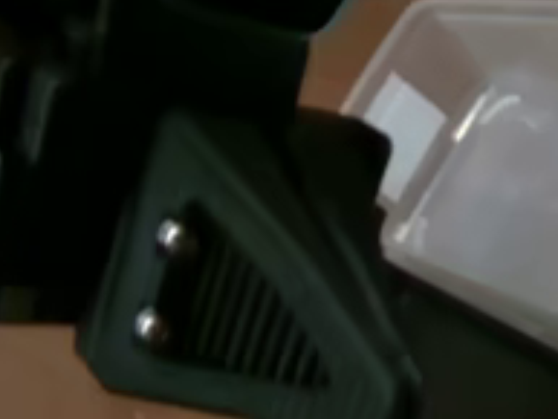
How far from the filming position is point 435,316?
0.680m

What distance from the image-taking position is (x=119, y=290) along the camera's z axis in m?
0.217

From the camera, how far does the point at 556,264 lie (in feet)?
1.984

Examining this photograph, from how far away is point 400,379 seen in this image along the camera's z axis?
16.9 centimetres

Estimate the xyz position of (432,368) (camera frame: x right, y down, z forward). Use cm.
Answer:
(10.8, 11.2, 65.2)

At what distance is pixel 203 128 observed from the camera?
204 millimetres

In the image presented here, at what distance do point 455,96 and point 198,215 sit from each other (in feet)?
1.892

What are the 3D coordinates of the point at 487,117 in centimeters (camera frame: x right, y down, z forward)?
(16.8, -7.5, 75.3)

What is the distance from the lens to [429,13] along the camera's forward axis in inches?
28.24

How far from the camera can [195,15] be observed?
0.210m

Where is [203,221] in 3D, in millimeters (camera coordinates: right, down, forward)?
(-14, 3, 204)

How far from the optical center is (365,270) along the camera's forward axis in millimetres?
189

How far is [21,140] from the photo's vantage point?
0.694 ft
